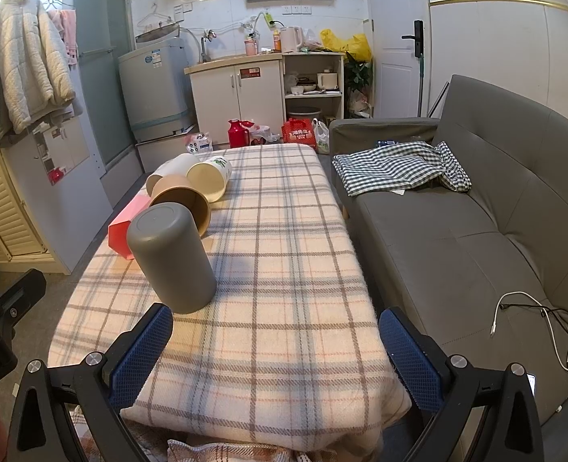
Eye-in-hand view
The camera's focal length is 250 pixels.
> In this picture, how far from the camera is the checked cloth @ <402, 165> in metres? Use a full sentence.
The checked cloth @ <402, 165> is at a depth of 0.8 metres.
> Tell me which of the spot at pixel <97, 186> and the grey sofa @ <479, 226> sits nearer to the lens. Use a full sentence.
Out of the spot at pixel <97, 186> and the grey sofa @ <479, 226>, closest to the camera is the grey sofa @ <479, 226>.
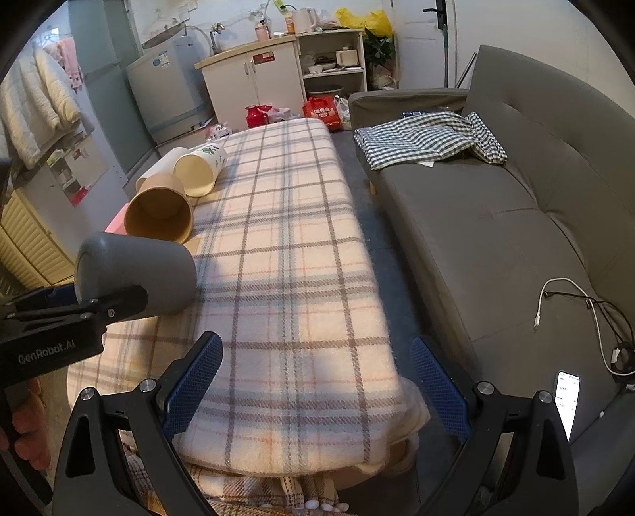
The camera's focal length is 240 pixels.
> Tell me which of the table @ <285, 246> and the grey sofa @ <516, 206> sits nearer to the lens. Use a full sentence.
Out of the table @ <285, 246> and the grey sofa @ <516, 206>, closest to the camera is the table.
